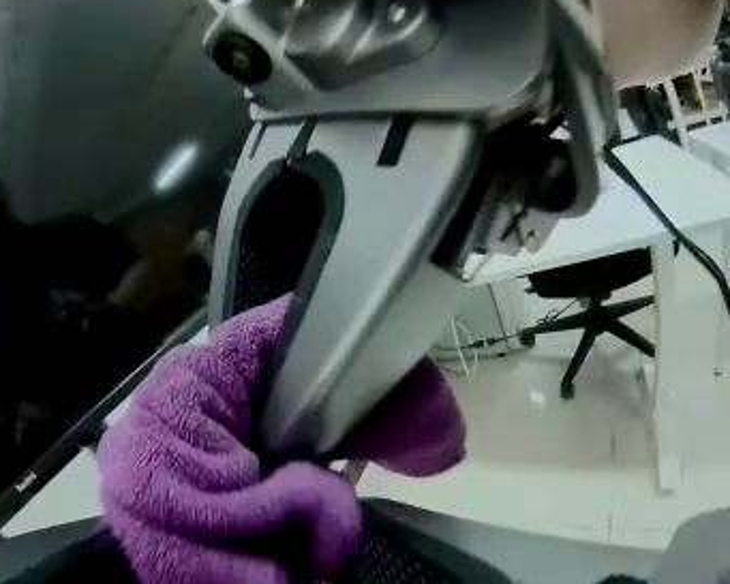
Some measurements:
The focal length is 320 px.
depth reading for pixel column 26, row 95	19.1 cm
depth reading for pixel column 71, row 206	22.0 cm
depth reading for pixel column 450, row 527	5.2 cm
